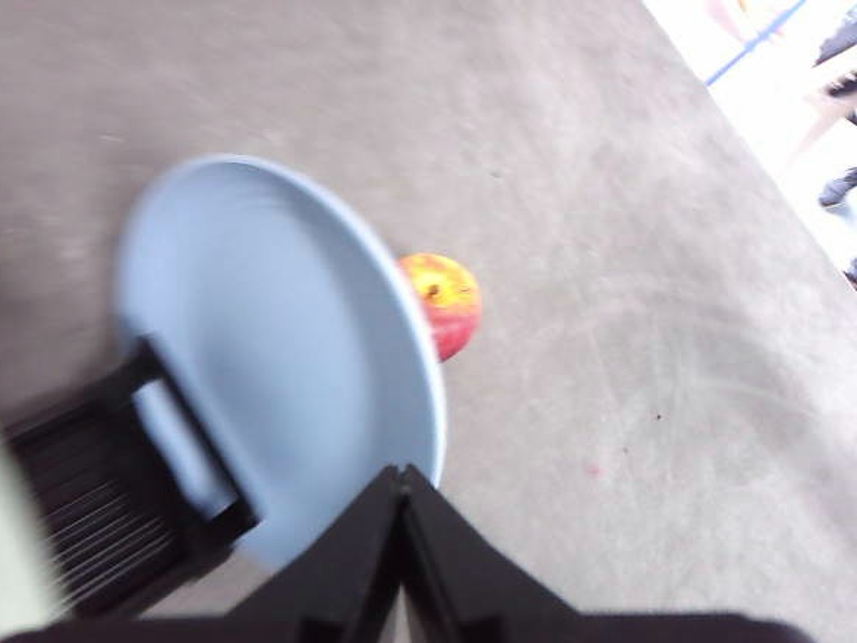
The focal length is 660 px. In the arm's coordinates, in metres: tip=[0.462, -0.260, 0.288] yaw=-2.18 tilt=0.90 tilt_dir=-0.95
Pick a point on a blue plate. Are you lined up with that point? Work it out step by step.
Blue plate: at (279, 311)
Going straight down, the gripper lands at: (204, 617)
Gap right in the picture ≈ 0.002 m
Gap up in the picture ≈ 0.125 m
Picture right, in the arm's axes = (cos(yaw), sin(yaw)) = (cos(-2.18), sin(-2.18)) = (-0.572, -0.820)
Picture up, in the arm's axes = (-sin(yaw), cos(yaw)) = (0.820, -0.572)
Move = gap right × picture right + gap up × picture up = 0.002 × (-0.572, -0.820) + 0.125 × (0.820, -0.572) = (0.101, -0.073) m
New position = tip + move = (0.462, -0.260) + (0.101, -0.073) = (0.563, -0.333) m
Distance to move = √(0.101² + (-0.073)²) = 0.125 m
Lined up (within 0.02 m)? 0.125 ≥ 0.02, so no
